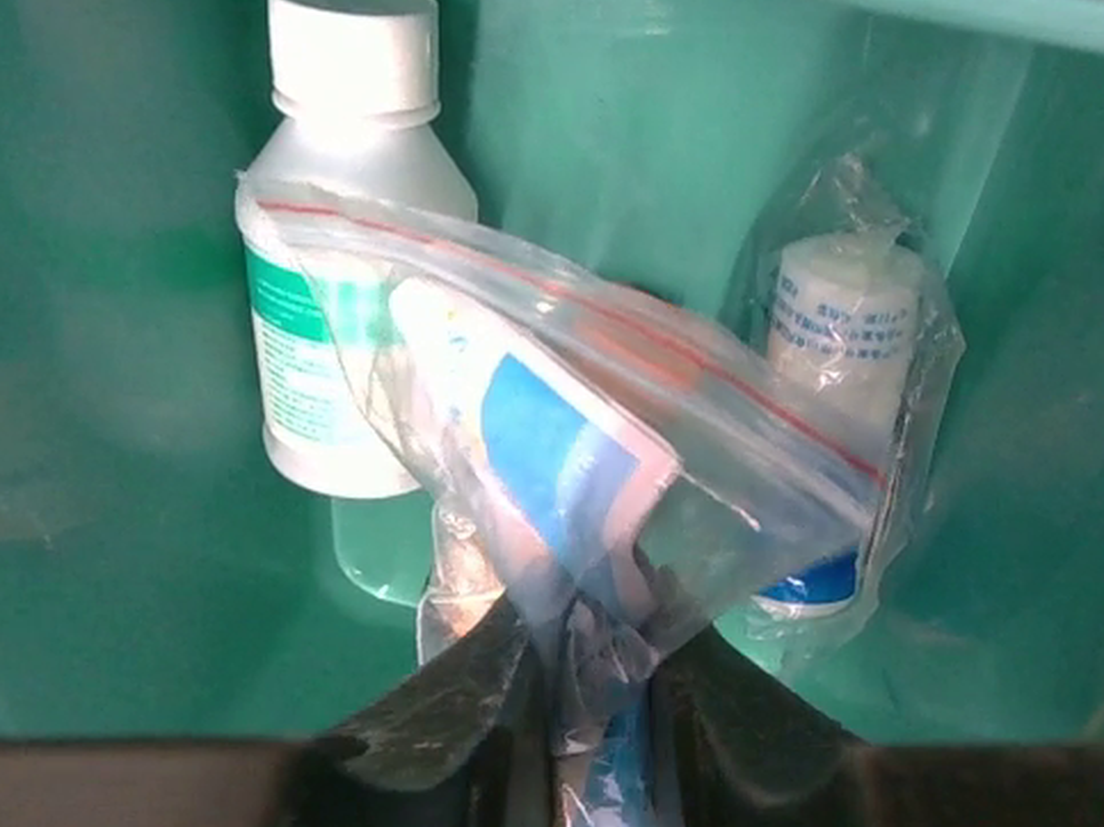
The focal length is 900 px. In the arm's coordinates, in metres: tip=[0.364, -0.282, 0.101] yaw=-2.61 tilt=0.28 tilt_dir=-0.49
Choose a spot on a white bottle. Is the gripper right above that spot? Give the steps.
White bottle: at (353, 42)
Where the gripper would land: (659, 346)
Offset right in the picture ≈ -0.049 m
Offset up in the picture ≈ 0.072 m
Picture right, in the arm's axes = (cos(yaw), sin(yaw)) = (cos(-2.61), sin(-2.61)) = (-0.862, -0.507)
Picture up, in the arm's axes = (-sin(yaw), cos(yaw)) = (0.507, -0.862)
Move = offset right × picture right + offset up × picture up = -0.049 × (-0.862, -0.507) + 0.072 × (0.507, -0.862) = (0.079, -0.037) m
Goal = tip + move = (0.364, -0.282) + (0.079, -0.037) = (0.443, -0.319) m
Length of the move = √(0.079² + (-0.037)²) = 0.087 m
Lined up (within 0.02 m)? 0.087 ≥ 0.02, so no
